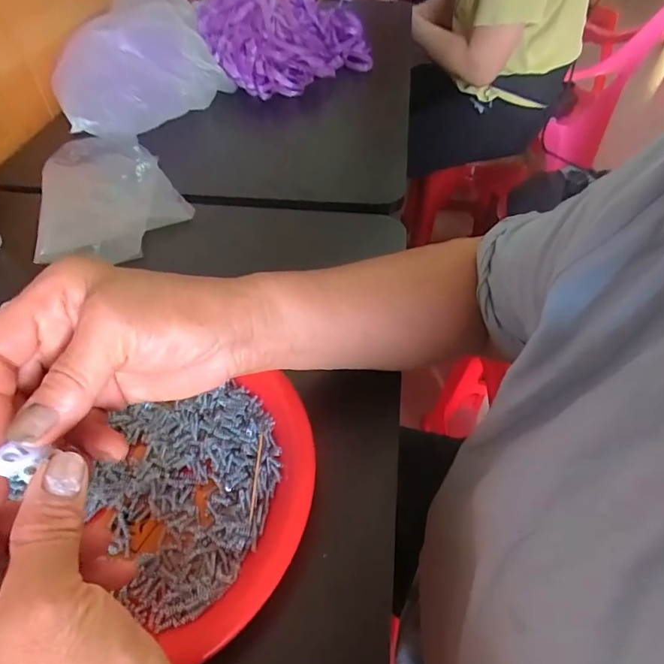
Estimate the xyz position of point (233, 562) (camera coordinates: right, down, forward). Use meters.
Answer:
(-0.055, 0.129, 0.257)

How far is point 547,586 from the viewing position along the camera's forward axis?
21.0cm

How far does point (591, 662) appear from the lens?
18.0 cm

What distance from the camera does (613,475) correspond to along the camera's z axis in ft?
0.674

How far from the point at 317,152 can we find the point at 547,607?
2.014 ft

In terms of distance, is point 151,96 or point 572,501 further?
point 151,96

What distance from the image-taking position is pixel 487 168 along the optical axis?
1222 mm

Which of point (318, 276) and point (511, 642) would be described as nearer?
point (511, 642)

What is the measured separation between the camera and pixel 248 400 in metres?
0.325

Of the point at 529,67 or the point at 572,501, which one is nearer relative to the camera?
the point at 572,501

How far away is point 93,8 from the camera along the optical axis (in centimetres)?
104.3

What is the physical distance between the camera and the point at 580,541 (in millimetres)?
207

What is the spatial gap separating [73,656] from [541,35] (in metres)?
1.215

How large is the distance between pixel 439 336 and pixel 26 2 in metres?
0.707

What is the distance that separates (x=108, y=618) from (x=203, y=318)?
12.6 centimetres

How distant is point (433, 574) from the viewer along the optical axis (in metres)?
0.345

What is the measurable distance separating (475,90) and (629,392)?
3.672 feet

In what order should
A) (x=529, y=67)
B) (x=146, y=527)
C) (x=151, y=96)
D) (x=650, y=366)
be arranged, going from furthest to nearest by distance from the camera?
(x=529, y=67), (x=151, y=96), (x=146, y=527), (x=650, y=366)

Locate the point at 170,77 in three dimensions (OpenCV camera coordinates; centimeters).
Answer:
(-21.3, -33.3, 62.0)

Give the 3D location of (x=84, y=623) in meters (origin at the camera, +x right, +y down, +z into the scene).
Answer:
(-0.081, 0.095, 0.149)

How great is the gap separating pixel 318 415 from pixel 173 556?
18.0 centimetres

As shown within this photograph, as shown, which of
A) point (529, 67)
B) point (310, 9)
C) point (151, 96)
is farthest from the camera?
point (529, 67)

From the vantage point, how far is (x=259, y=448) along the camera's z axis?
11.82 inches
